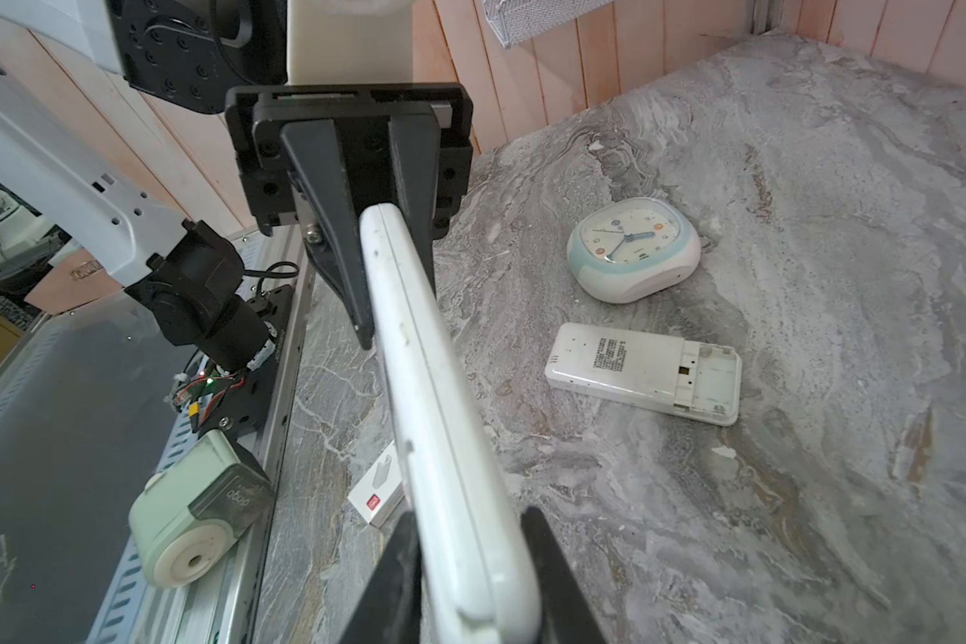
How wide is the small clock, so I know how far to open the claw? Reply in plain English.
roughly 10.2 centimeters
